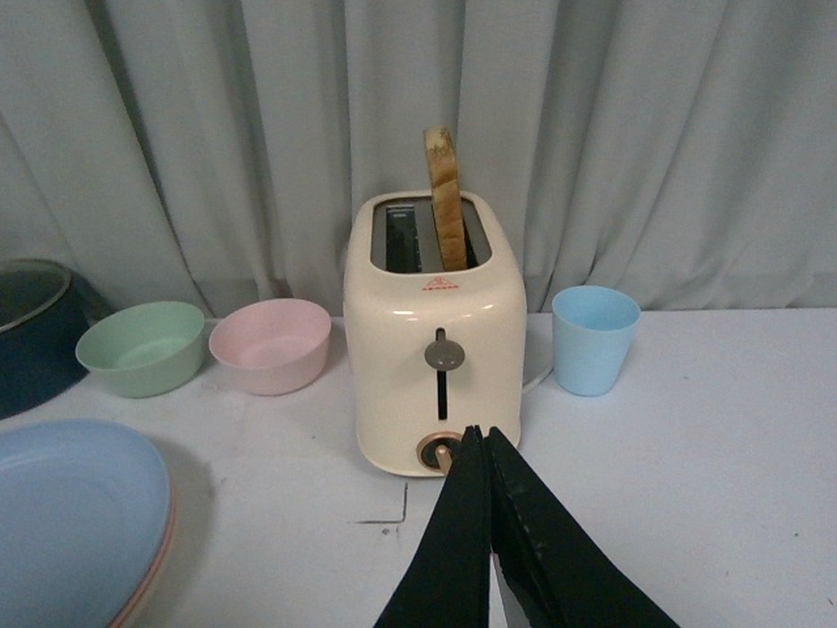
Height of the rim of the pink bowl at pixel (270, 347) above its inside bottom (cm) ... 3.9 cm
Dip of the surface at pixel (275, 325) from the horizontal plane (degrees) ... 64°
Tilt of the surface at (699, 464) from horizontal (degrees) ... 0°
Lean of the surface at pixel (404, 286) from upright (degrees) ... 85°
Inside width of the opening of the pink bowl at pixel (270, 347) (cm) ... 10.7 cm
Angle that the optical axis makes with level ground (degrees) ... 34°
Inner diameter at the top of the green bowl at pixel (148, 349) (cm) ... 10.8 cm
